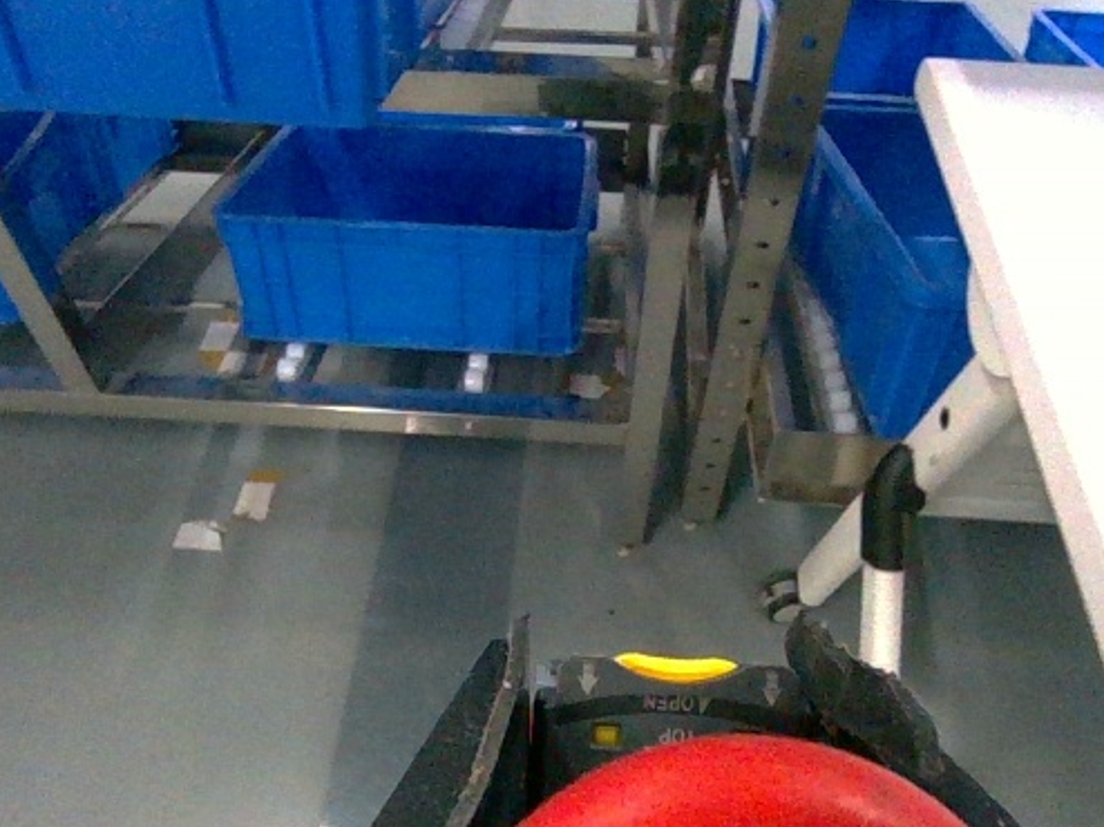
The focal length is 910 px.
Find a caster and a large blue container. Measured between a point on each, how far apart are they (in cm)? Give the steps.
Caster: pixel (781, 597), depth ≈ 112.8 cm
Large blue container: pixel (432, 271), depth ≈ 103.2 cm
Difference across the image ≈ 57.0 cm
Depth difference = 112.8 - 103.2 = 9.6 cm
Total distance = √(difference across the image² + depth difference²) = √(57.0² + 9.6²) = 57.8 cm
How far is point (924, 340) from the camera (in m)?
0.810
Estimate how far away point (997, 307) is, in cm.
48.5
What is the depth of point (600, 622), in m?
1.166
